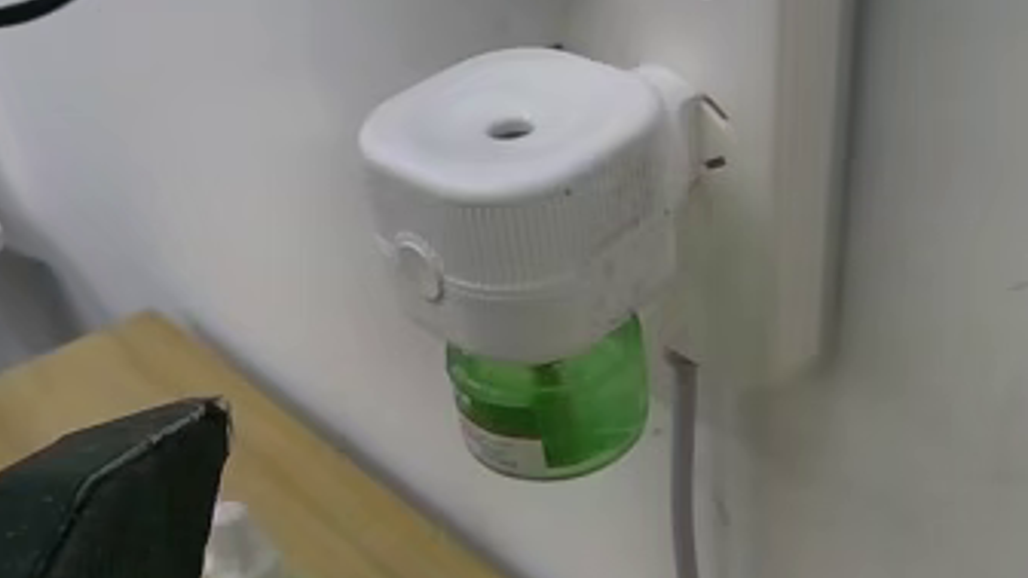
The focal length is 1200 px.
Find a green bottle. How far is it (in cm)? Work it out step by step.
Pixel: (558, 420)
Endpoints: (463, 422), (647, 389)
Size in pixels = sqrt((647 - 463)^2 + (422 - 389)^2) = 187 px
True size ≈ 4.4 cm
Distance = focal length * true size / size in pixels = 1200 * 4.4 / 187 = 28.2 cm
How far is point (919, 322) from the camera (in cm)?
29.8
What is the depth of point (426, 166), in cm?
23.6
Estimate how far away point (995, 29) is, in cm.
25.1
